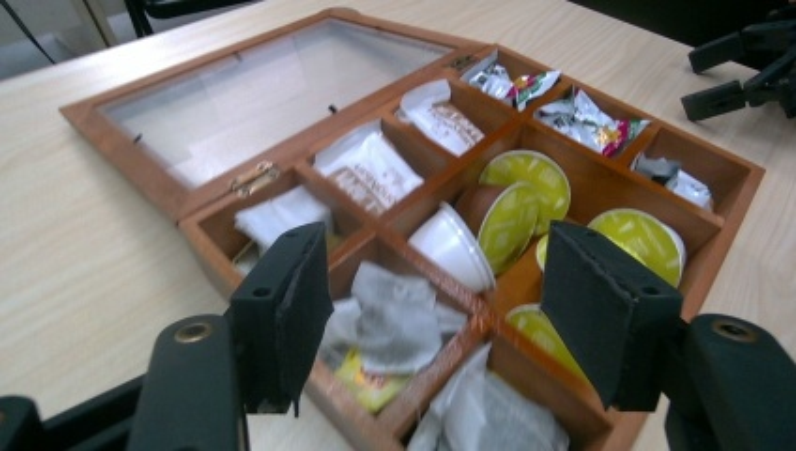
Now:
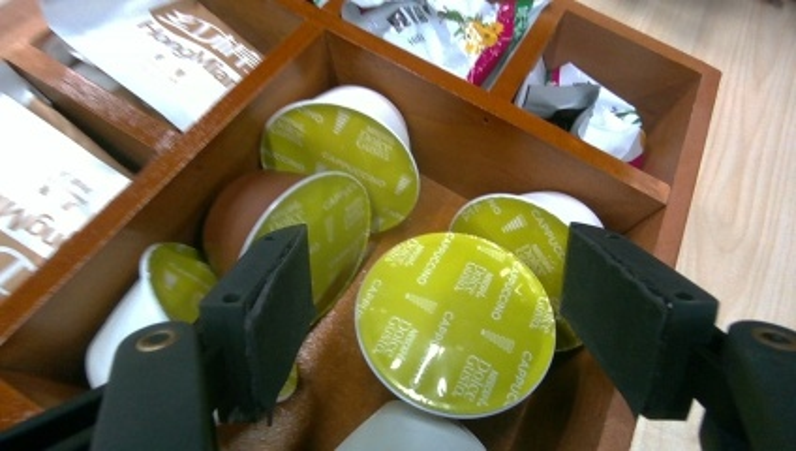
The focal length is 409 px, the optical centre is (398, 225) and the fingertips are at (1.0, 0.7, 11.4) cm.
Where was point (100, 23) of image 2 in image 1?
[416, 107]
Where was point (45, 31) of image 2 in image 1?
[397, 106]
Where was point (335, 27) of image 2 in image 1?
[529, 121]
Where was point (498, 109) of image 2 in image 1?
[619, 169]
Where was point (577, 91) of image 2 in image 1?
[667, 165]
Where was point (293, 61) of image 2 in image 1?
[505, 135]
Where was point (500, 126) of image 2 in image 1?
[619, 179]
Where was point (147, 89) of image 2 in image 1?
[435, 138]
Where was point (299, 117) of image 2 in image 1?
[510, 159]
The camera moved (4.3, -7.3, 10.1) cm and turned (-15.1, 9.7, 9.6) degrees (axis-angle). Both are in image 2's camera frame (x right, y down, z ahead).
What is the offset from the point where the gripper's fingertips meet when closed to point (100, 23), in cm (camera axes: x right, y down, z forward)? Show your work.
Same point in image 1: (416, 107)
Lens distortion: small
Corrected for the turn = (416, 107) rotated by (15.1, -9.7, -9.6) degrees = (312, -20)
Parallax in x = 312 - 100 = 212 px
Pixels from centre = 312 - 398 = -86 px
Depth = (focal length · move right - pixels from centre · move ahead) / parallax = (409 · 4.3 - (-86) · 10.1) / 212 = (1758.7 - (-868.6)) / 212 = 2627.3 / 212 = 12.4 cm
Right of the camera = (x - centre x) · depth / focal length = (100 - 398) · 12.4 / 409 = -9.0 cm
Down from the camera = (y - centre y) · depth / focal length = (23 - 225) · 12.4 / 409 = -6.1 cm
Offset = (right, down, depth) - fingertips = (-9.0, -6.1, 12.4) - (1.0, 0.7, 11.4) = (-10.0, -6.8, 1.0) cm
Between the fingers? no
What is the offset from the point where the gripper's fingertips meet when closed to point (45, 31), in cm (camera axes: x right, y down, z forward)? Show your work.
Same point in image 1: (397, 106)
Lens distortion: small
Corrected for the turn = (397, 106) rotated by (15.1, -9.7, -9.6) degrees = (290, -19)
Parallax in x = 290 - 45 = 245 px
Pixels from centre = 290 - 398 = -108 px
Depth = (focal length · move right - pixels from centre · move ahead) / parallax = (409 · 4.3 - (-108) · 10.1) / 245 = (1758.7 - (-1090.8)) / 245 = 2849.5 / 245 = 11.6 cm
Right of the camera = (x - centre x) · depth / focal length = (45 - 398) · 11.6 / 409 = -10.0 cm
Down from the camera = (y - centre y) · depth / focal length = (31 - 225) · 11.6 / 409 = -5.5 cm
Offset = (right, down, depth) - fingertips = (-10.0, -5.5, 11.6) - (1.0, 0.7, 11.4) = (-11.0, -6.2, 0.2) cm
Between the fingers? no
